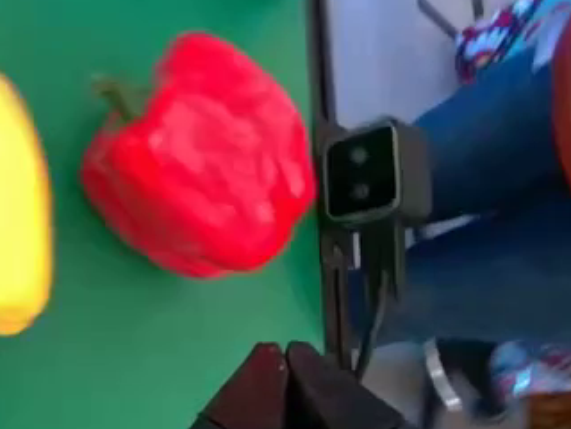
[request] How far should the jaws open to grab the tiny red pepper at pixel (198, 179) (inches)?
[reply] 3.2
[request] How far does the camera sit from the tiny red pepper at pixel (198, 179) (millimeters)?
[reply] 192
